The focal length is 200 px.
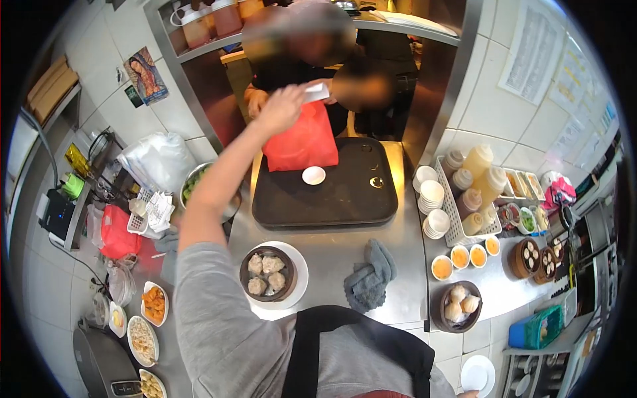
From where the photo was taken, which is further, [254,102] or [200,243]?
[254,102]

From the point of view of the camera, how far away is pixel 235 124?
699 mm

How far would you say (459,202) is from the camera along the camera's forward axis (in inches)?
18.03

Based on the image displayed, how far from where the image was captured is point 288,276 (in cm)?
47.9

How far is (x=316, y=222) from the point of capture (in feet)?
1.948

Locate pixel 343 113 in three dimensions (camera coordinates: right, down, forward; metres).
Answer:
(0.120, -0.458, 0.919)

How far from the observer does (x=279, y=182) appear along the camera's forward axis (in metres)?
0.669

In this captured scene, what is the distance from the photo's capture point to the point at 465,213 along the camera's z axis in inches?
17.58

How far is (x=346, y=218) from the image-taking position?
1.938ft

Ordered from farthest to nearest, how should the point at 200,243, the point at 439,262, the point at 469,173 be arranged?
the point at 439,262 → the point at 469,173 → the point at 200,243

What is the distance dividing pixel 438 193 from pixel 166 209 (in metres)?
0.833

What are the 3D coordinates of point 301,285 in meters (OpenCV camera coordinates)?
(-0.046, 0.207, 0.507)

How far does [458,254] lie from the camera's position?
0.495 meters

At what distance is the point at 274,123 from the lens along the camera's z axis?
387 mm

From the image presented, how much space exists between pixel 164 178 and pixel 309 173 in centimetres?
50.7

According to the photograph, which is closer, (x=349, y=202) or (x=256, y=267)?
(x=256, y=267)

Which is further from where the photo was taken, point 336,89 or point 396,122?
point 396,122

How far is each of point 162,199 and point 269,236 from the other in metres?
0.392

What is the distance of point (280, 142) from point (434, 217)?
0.502m

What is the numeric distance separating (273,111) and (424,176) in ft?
1.559

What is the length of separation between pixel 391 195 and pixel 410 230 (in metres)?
0.125

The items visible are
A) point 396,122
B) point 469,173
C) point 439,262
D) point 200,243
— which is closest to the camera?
point 200,243

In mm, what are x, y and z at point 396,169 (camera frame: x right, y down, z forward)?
(267, -128, 657)
